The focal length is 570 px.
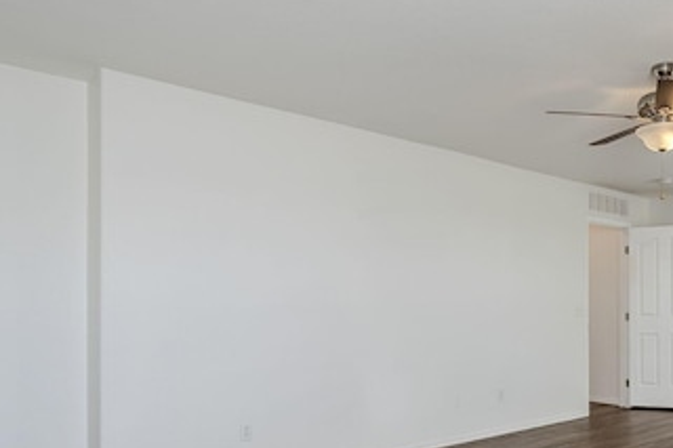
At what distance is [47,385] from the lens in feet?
13.2

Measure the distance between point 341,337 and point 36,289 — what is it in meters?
1.99

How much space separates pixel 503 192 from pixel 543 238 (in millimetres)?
738

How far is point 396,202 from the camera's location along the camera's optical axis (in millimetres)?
5035

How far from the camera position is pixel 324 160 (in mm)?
4734

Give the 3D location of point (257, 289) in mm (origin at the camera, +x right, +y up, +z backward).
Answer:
(-527, -490, -4353)

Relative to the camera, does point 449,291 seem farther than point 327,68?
Yes

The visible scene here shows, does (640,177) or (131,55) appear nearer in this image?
(131,55)

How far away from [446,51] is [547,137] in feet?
5.94

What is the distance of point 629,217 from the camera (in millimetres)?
6845

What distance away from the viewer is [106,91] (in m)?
4.04

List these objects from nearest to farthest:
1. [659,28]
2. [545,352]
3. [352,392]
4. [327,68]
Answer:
[659,28], [327,68], [352,392], [545,352]

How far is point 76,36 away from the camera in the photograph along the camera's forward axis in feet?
11.8

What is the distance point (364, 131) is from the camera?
4925mm

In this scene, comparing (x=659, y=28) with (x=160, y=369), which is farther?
(x=160, y=369)

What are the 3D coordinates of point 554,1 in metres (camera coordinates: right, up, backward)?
(1.01, 1.02, -2.62)

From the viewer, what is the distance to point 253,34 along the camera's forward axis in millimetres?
3353

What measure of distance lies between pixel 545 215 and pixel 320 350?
9.79ft

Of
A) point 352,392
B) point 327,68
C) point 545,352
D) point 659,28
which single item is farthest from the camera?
point 545,352

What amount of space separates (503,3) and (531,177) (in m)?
3.49

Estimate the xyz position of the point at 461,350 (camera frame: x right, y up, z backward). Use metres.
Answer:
(1.18, -1.19, -5.20)

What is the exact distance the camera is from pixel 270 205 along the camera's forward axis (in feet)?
14.7

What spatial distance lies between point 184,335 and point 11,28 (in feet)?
6.22
